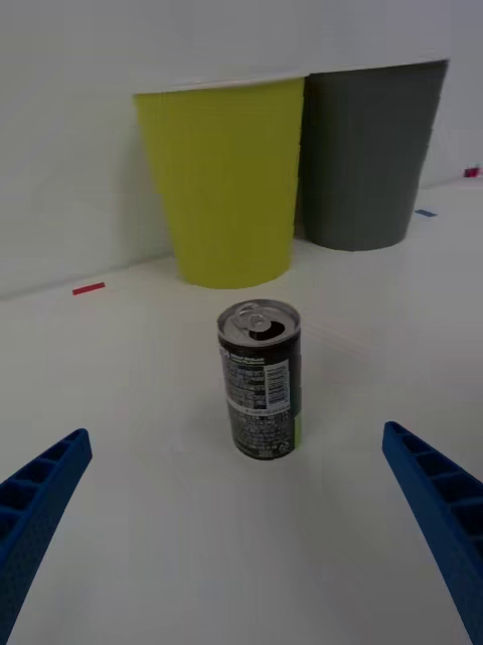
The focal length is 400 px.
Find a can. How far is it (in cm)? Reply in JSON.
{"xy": [261, 353], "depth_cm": 22.9}
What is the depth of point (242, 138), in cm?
40.1
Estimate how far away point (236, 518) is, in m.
0.238
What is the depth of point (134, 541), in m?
0.232
